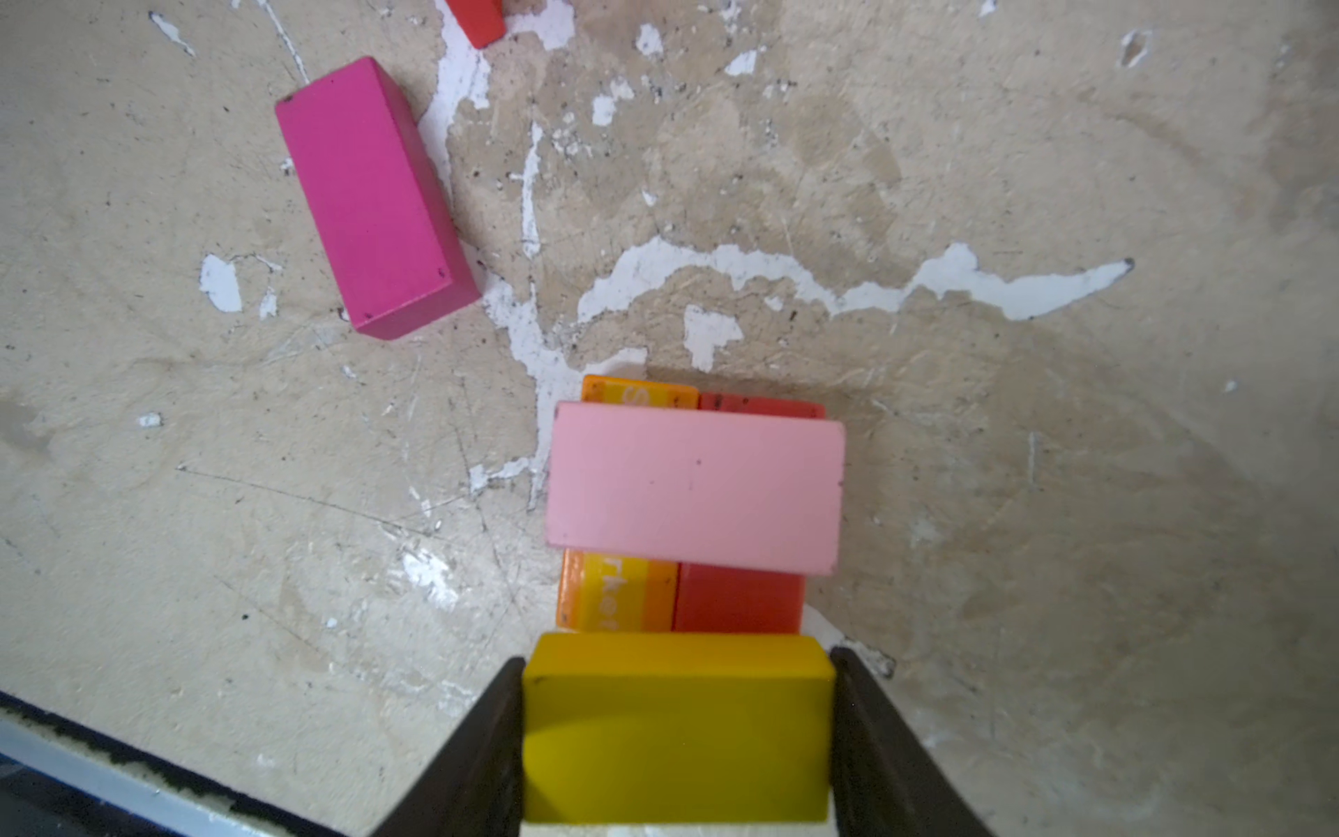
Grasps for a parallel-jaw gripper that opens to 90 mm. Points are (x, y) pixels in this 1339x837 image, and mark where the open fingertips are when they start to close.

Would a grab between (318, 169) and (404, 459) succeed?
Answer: No

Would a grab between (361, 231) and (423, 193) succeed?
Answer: No

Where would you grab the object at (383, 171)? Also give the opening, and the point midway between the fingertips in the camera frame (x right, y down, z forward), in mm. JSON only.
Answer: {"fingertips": [[309, 252], [476, 172]], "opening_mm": 52, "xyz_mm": [-76, -52, 129]}

